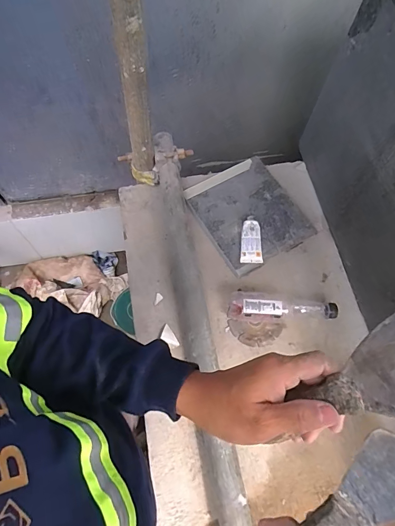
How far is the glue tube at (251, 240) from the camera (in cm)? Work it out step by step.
Opposite edges: (251, 216), (251, 264)
Physical size ≈ 10.1 cm
Apparent size = 264 - 216 = 48 px
Focal length ≈ 350 px
Distance = focal length * physical size / apparent size = 350 * 10.1 / 48 = 73.6 cm
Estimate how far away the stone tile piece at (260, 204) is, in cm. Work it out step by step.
Opposite edges: (221, 171), (276, 255)
Physical size ≈ 22.4 cm
Apparent size = sqrt((276 - 221)^2 + (255 - 171)^2) = 100 px
Distance = focal length * physical size / apparent size = 350 * 22.4 / 100 = 78.4 cm
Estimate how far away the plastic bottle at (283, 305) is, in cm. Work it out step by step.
Opposite edges: (229, 304), (338, 307)
Physical size ≈ 20.9 cm
Apparent size = sqrt((338 - 229)^2 + (307 - 304)^2) = 109 px
Distance = focal length * physical size / apparent size = 350 * 20.9 / 109 = 67.1 cm
